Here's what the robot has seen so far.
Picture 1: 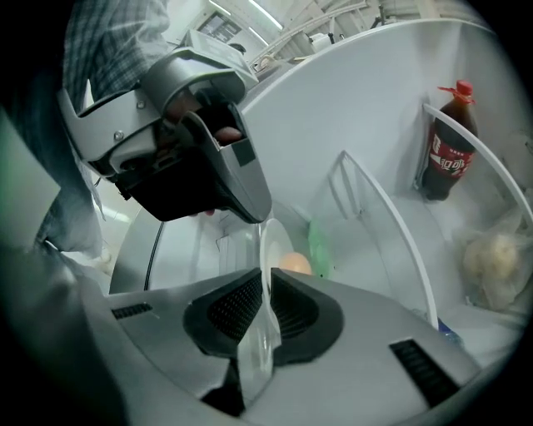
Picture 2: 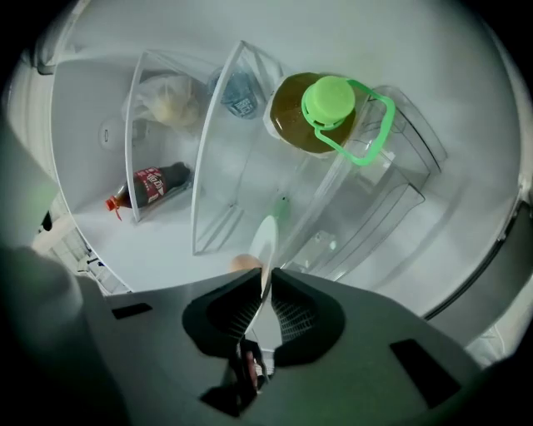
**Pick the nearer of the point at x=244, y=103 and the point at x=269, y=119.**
The point at x=269, y=119.

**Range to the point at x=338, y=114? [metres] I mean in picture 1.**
About 0.139 meters.

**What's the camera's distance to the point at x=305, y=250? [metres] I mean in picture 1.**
About 0.313 meters.

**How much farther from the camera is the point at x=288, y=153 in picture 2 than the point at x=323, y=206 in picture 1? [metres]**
0.073 meters.

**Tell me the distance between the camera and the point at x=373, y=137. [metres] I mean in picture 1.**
About 0.163 meters.

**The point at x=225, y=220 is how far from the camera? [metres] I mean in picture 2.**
About 0.422 meters.

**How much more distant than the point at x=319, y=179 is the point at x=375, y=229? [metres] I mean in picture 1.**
About 0.069 meters.

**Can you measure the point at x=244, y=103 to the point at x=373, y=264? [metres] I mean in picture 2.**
About 0.382 meters.

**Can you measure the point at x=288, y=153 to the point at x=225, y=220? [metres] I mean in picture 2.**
About 0.311 meters.

